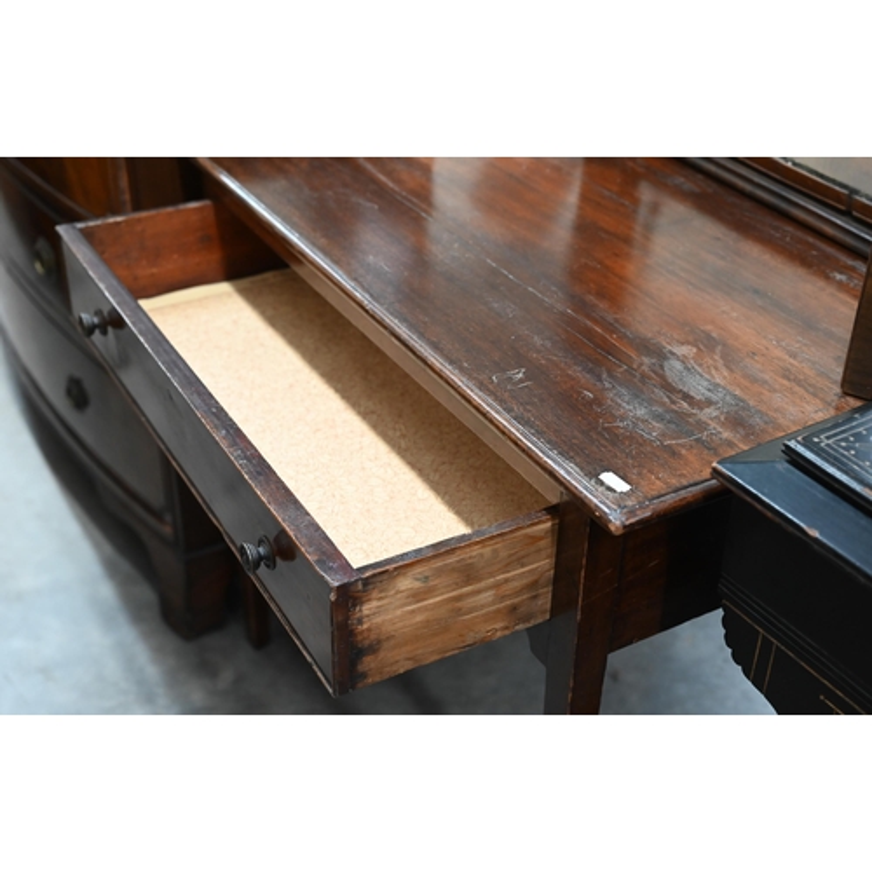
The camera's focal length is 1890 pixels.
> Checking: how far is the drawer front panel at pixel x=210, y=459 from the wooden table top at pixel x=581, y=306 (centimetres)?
47.8
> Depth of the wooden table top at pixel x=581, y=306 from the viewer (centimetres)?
225.8
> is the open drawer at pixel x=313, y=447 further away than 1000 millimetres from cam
Yes.
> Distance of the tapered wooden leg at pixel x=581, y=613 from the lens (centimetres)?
205.5
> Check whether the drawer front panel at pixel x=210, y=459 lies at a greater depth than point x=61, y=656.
No.
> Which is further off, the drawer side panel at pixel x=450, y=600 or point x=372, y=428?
point x=372, y=428
